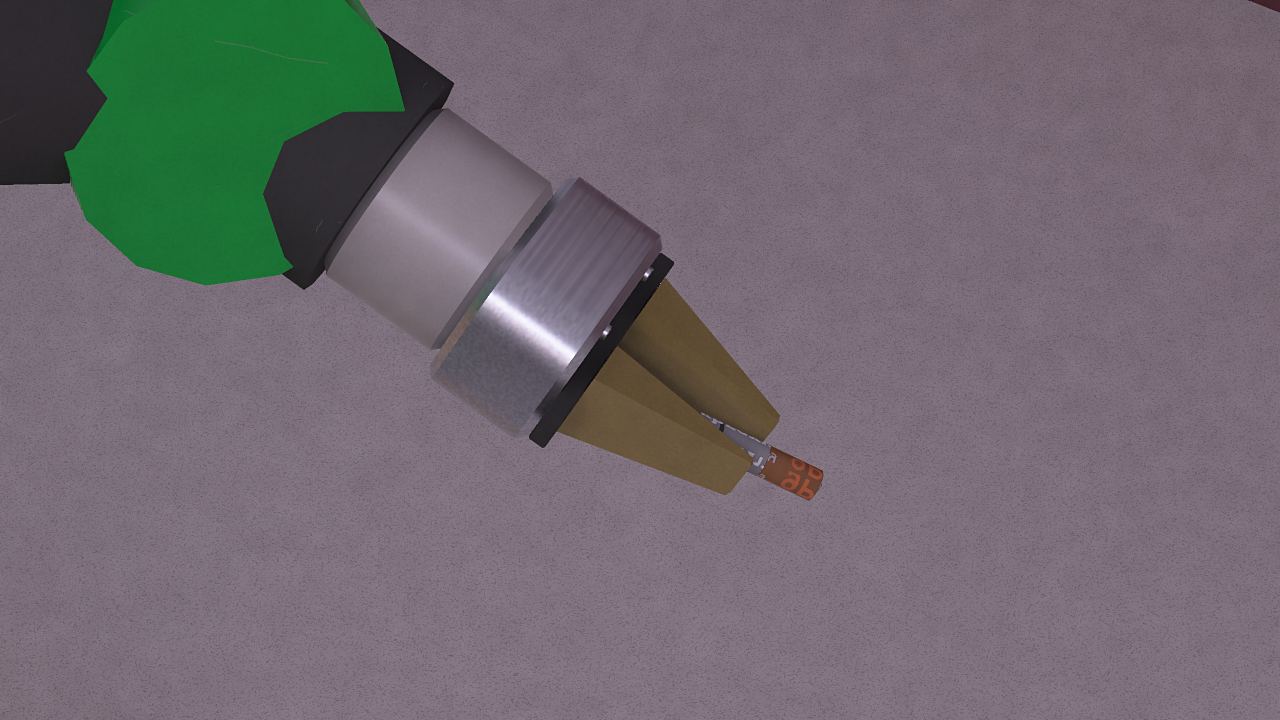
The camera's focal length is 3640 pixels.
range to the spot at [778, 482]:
1.13 metres
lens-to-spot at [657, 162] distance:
3.11 metres
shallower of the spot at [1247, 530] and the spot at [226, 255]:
The spot at [226, 255]
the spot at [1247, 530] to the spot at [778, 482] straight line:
1.56 metres
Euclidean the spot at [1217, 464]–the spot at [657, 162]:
0.63 metres
